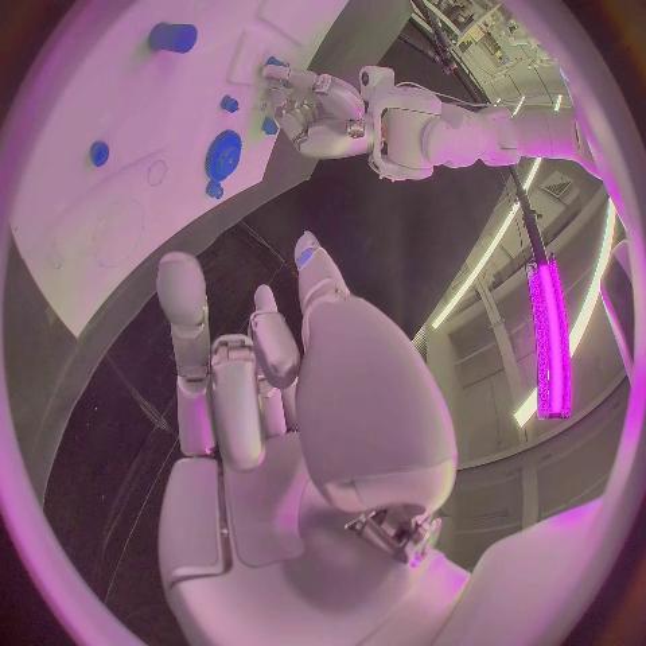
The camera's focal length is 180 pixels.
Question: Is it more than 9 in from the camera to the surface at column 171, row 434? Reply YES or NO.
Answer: YES

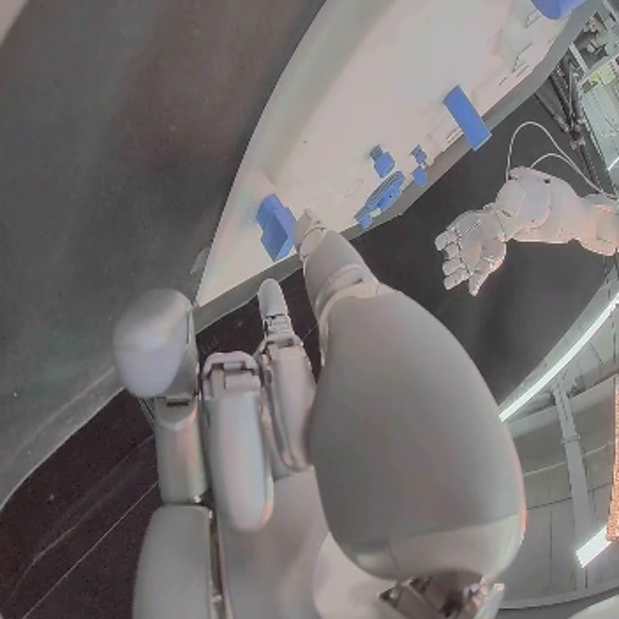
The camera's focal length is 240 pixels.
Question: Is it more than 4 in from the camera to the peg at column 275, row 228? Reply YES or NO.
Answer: YES

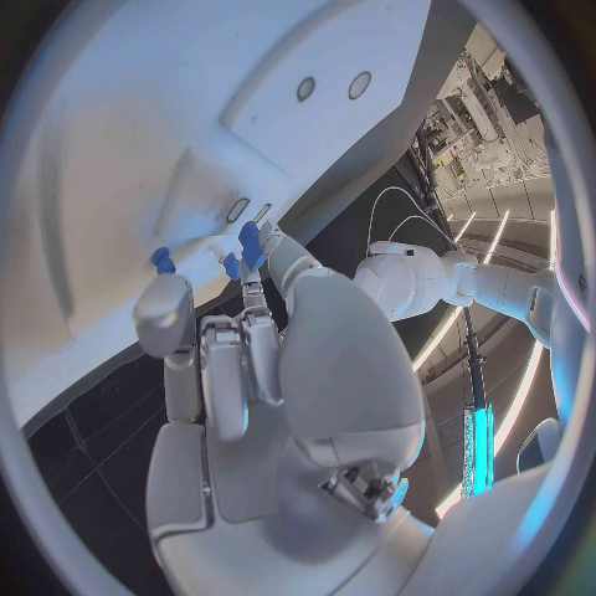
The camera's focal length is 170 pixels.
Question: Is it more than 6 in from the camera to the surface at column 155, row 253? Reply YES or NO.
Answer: NO

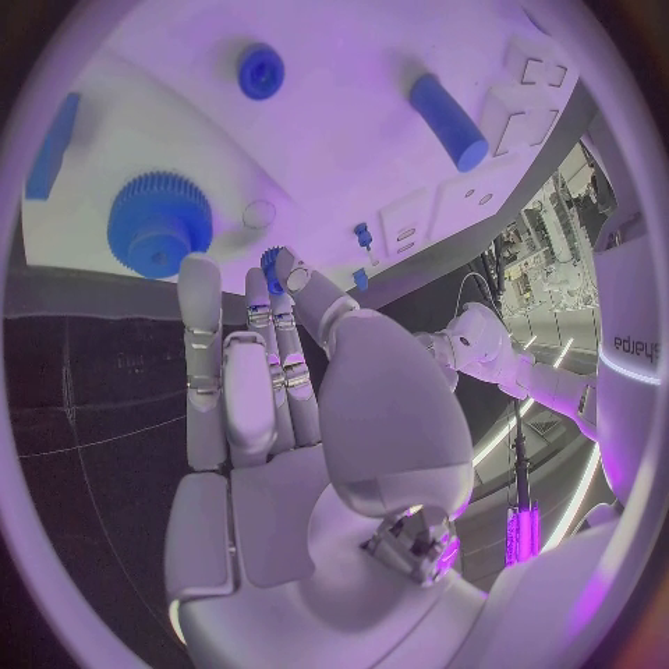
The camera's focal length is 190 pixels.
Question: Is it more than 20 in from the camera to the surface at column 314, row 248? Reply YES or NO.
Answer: NO

